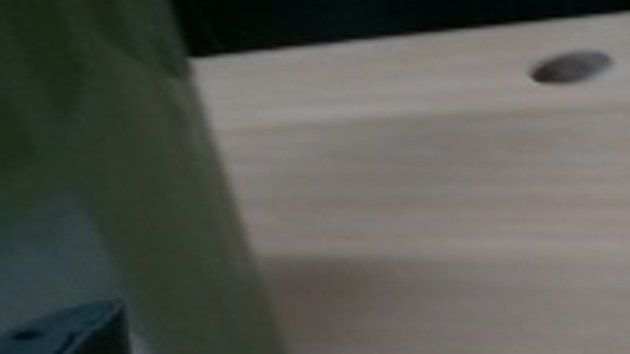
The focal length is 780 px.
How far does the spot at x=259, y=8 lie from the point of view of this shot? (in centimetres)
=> 182.2 cm
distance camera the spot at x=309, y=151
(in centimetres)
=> 46.6 cm
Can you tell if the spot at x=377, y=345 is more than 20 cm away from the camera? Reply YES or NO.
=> YES
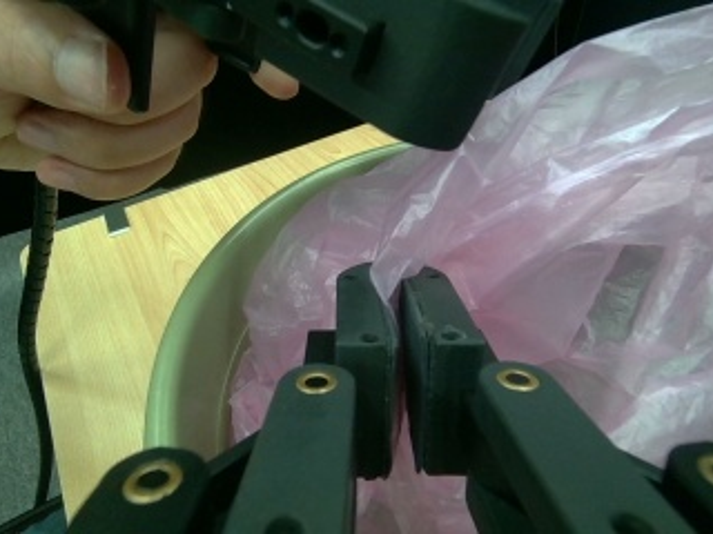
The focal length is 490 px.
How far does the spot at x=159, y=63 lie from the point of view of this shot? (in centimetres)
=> 11.7 cm
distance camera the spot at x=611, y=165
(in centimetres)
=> 11.5 cm
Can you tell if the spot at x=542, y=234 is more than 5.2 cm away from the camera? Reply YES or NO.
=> YES
